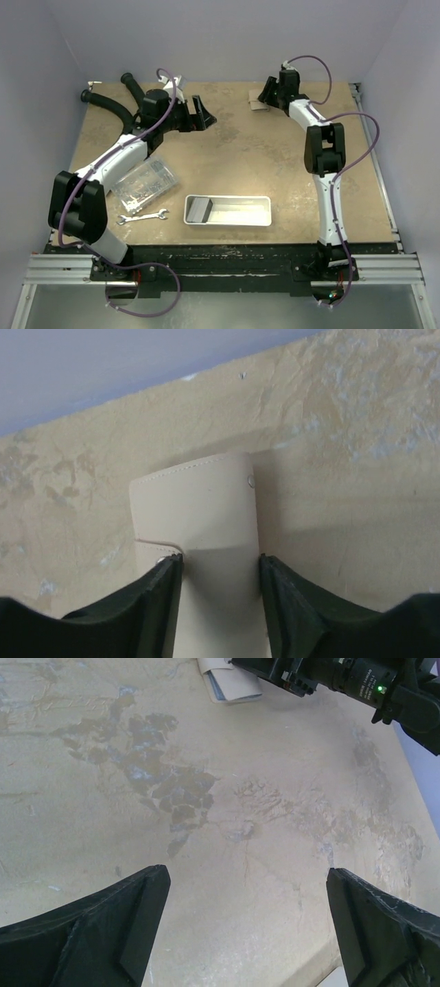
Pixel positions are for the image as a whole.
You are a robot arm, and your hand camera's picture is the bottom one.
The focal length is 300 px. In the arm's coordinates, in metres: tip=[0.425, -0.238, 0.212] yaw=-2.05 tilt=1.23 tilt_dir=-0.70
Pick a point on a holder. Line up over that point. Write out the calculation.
Holder: pixel (231, 689)
Where the gripper would land: (154, 898)
Gap right in the picture: about 0.064 m
Gap up in the picture: about 0.280 m
Picture right, in the arm's axes = (cos(yaw), sin(yaw)) = (cos(-2.05), sin(-2.05)) = (-0.461, -0.887)
Picture up, in the arm's axes = (-sin(yaw), cos(yaw)) = (0.887, -0.461)
Move = gap right * picture right + gap up * picture up = 0.064 * (-0.461, -0.887) + 0.280 * (0.887, -0.461) = (0.219, -0.186) m
Target = tip + move = (0.425, -0.238) + (0.219, -0.186) = (0.644, -0.424) m
Length of the move = sqrt(0.219^2 + (-0.186)^2) = 0.287 m
Lined up to begin with (within 0.02 m)? 0.287 >= 0.02, so no
